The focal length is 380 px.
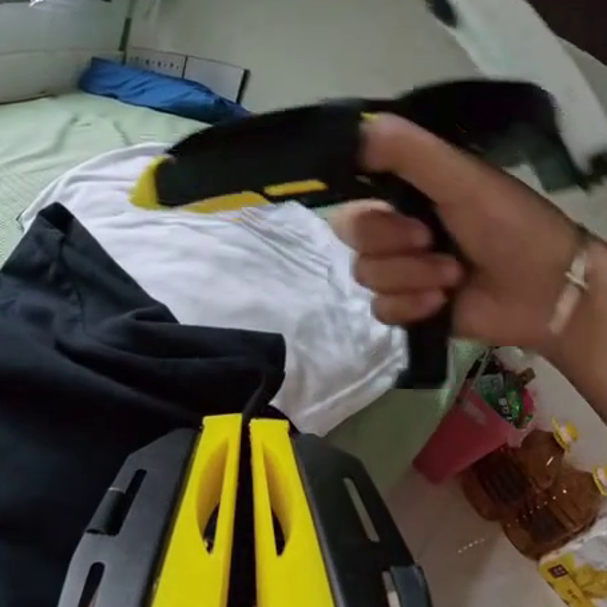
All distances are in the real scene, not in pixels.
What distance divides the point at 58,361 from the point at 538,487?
1415 mm

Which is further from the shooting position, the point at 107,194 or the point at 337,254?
the point at 337,254

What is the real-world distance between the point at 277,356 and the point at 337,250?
0.30m

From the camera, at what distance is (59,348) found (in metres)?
0.27

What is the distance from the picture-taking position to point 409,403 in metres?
0.51

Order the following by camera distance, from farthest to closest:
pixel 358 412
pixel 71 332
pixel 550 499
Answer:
pixel 550 499, pixel 358 412, pixel 71 332

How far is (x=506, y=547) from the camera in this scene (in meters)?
1.11

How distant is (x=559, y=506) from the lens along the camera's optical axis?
1027 millimetres

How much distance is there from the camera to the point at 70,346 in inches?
10.39

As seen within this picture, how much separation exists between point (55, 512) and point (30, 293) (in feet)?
0.71

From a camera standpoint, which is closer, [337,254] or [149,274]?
[149,274]

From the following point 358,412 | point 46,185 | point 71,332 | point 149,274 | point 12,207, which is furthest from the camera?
point 46,185

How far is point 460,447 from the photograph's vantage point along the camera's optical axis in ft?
3.54

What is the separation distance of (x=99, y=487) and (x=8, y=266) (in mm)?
265

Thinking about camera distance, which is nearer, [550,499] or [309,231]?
[309,231]

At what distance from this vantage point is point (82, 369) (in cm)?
25.1

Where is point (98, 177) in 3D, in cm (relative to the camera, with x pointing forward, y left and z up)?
(44.7, 25.3, 18.2)

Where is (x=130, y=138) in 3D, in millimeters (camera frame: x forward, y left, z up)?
(966, 448, 490)

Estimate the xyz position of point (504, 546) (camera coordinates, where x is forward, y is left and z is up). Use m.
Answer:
(1.113, -0.814, -0.834)

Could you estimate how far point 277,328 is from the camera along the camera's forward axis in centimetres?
35.6

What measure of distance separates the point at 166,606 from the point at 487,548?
1.48m

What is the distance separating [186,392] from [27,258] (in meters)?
0.24

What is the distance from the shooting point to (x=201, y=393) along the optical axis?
0.26 metres
